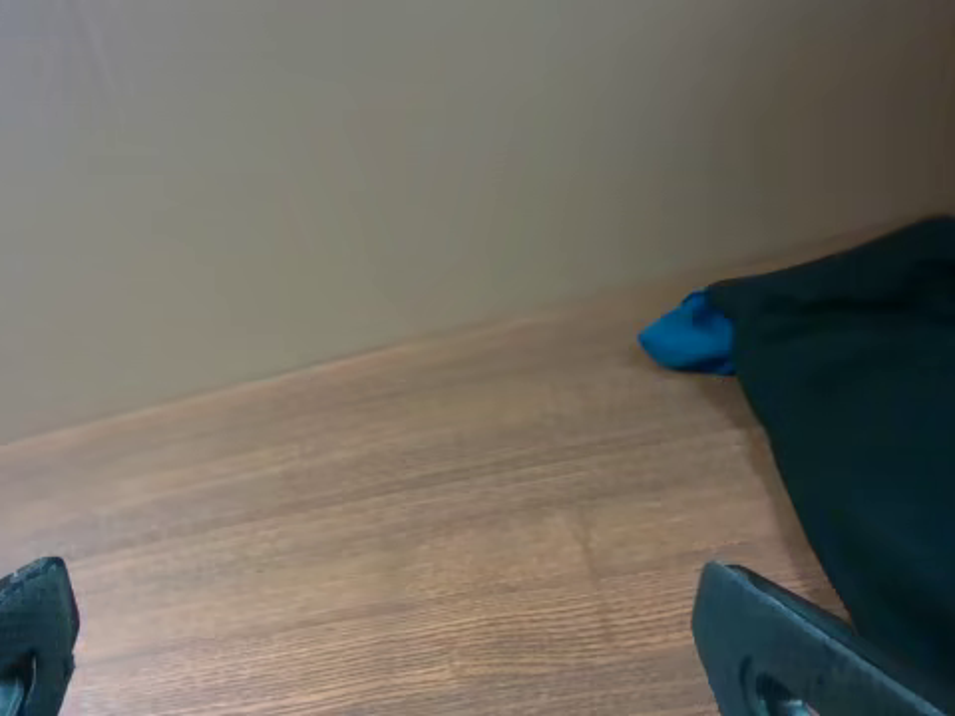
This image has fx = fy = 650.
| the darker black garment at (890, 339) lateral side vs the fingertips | Right. |
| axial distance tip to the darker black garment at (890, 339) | 28.1 cm. |
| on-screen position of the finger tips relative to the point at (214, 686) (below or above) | Above. |
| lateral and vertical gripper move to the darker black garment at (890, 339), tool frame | Right: 29.0 cm / down: 7.8 cm. |
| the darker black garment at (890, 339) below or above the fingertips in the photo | Above. |
